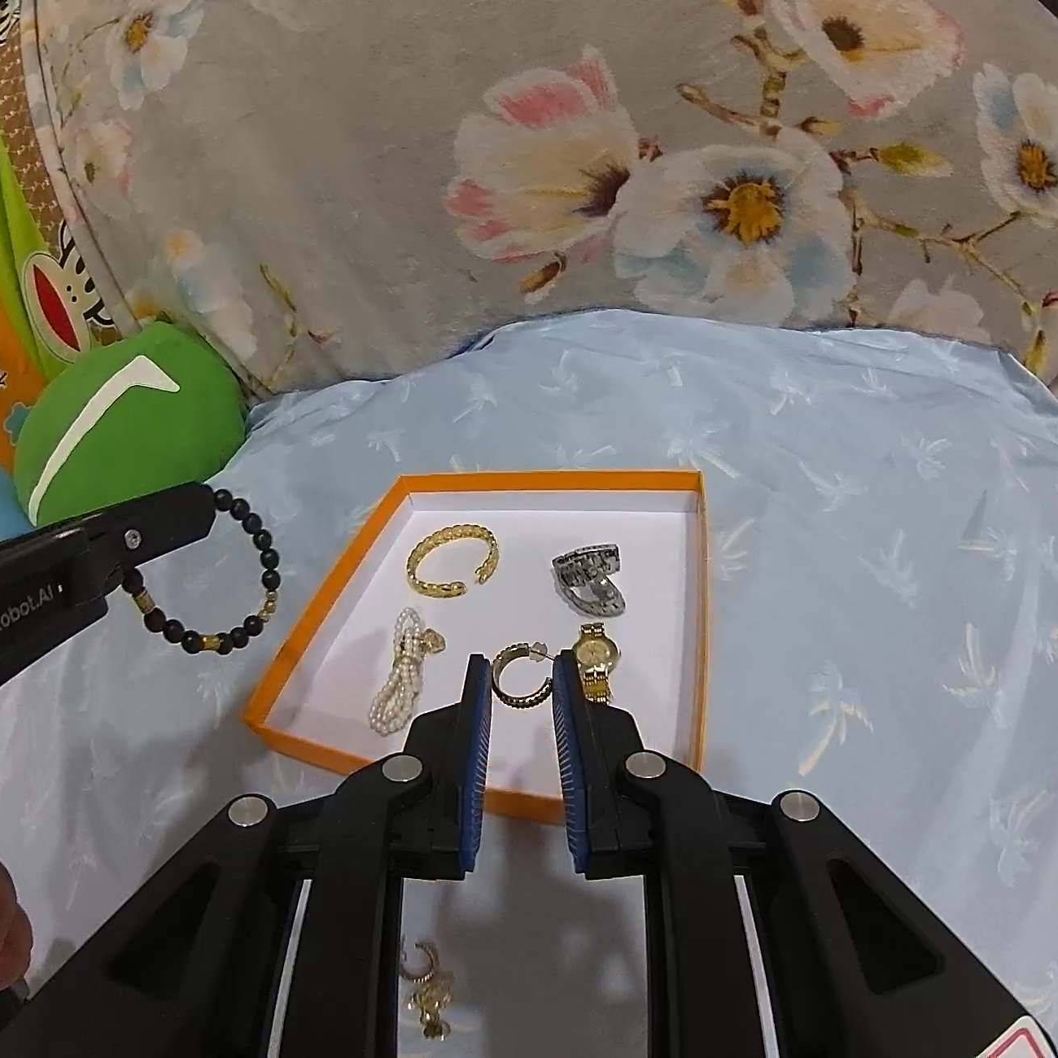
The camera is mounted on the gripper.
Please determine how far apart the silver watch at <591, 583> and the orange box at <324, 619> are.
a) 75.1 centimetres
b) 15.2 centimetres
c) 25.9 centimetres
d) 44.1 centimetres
b
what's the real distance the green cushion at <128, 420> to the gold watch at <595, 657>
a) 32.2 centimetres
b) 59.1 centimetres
b
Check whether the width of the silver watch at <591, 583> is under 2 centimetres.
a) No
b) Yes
a
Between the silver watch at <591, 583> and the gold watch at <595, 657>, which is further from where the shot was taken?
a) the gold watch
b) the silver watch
b
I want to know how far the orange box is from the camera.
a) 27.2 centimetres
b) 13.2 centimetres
a
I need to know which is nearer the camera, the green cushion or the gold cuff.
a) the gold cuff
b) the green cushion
a
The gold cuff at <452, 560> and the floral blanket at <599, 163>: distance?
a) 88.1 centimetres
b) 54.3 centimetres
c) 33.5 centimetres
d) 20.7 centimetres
c
